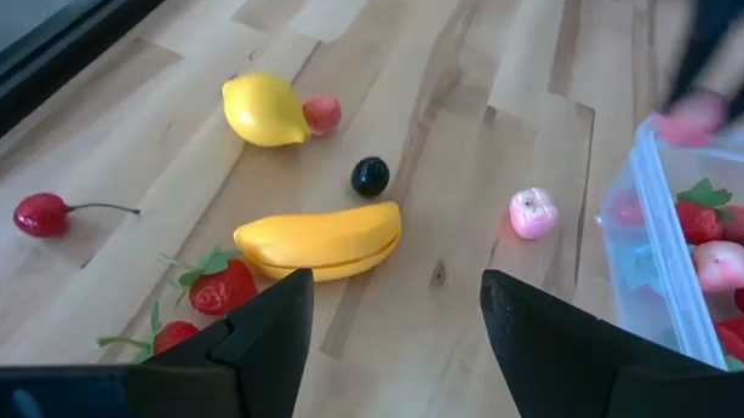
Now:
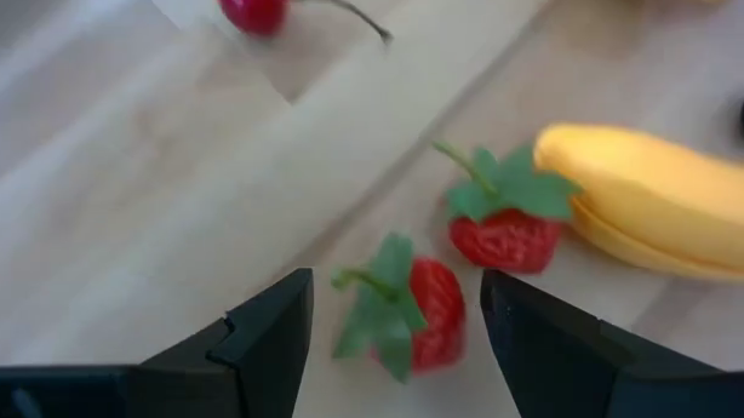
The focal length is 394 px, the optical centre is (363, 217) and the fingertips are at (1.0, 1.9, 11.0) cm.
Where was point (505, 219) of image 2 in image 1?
[203, 282]
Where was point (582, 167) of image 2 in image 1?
[247, 242]
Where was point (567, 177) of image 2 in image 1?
[241, 250]
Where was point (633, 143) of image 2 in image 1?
[267, 223]
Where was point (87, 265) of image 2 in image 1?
out of view
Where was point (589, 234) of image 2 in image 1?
[272, 275]
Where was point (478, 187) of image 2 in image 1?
[191, 272]
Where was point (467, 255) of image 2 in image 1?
[198, 309]
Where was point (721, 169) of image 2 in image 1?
[322, 217]
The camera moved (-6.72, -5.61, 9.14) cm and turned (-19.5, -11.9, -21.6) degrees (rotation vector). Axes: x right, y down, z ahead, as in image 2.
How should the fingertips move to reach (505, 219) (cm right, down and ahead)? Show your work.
Same point in image 1: (203, 282)
Lens distortion: small
Without the rotation = (203, 282) rotated by (19.5, 11.9, 21.6) degrees = (301, 103)
Disparity in x = 301 - 505 = -204 px
Pixels from centre = 301 - 363 = -62 px
Depth = (focal length * move right - pixels from centre * move ahead) / disparity = (394 * (-6.72) - (-62) * 9.14) / (-204) = (-2647.68 - (-566.68)) / (-204) = -2081 / (-204) = 10.2 cm
Right of the camera = (x - centre x) * depth / focal length = (505 - 363) * 10.2 / 394 = 3.7 cm
Down from the camera = (y - centre y) * depth / focal length = (219 - 217) * 10.2 / 394 = 0.1 cm
Offset = (right, down, depth) - fingertips = (3.7, 0.1, 10.2) - (1.0, 1.9, 11.0) = (2.7, -1.8, -0.8) cm
Between the fingers? no
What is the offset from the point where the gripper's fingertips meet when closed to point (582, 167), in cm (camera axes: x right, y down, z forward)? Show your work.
Same point in image 1: (247, 242)
Lens distortion: small
Without the rotation = (247, 242) rotated by (19.5, 11.9, 21.6) degrees = (352, 79)
Disparity in x = 352 - 582 = -230 px
Pixels from centre = 352 - 363 = -11 px
Depth = (focal length * move right - pixels from centre * move ahead) / disparity = (394 * (-6.72) - (-11) * 9.14) / (-230) = (-2647.68 - (-100.54)) / (-230) = -2547.14 / (-230) = 11.1 cm
Right of the camera = (x - centre x) * depth / focal length = (582 - 363) * 11.1 / 394 = 6.2 cm
Down from the camera = (y - centre y) * depth / focal length = (167 - 217) * 11.1 / 394 = -1.4 cm
Offset = (right, down, depth) - fingertips = (6.2, -1.4, 11.1) - (1.0, 1.9, 11.0) = (5.2, -3.3, 0.1) cm
Between the fingers? no
